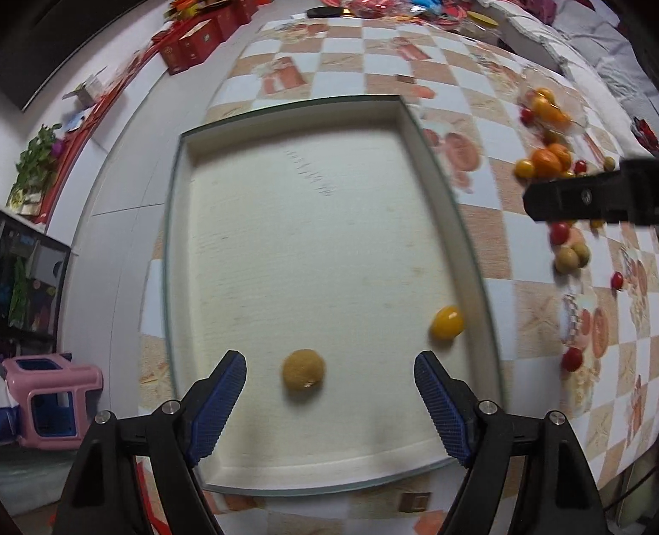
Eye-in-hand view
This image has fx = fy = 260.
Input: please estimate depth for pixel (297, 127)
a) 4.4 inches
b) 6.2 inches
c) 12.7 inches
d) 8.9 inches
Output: d
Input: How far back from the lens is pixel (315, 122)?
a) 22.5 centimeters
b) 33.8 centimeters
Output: a
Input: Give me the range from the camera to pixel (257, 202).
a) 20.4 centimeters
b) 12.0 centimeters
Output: a
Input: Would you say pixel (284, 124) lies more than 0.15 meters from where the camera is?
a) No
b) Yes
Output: b
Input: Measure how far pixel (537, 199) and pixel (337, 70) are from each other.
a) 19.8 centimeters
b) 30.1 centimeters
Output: b
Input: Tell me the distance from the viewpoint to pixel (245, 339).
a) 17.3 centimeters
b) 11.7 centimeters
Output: a
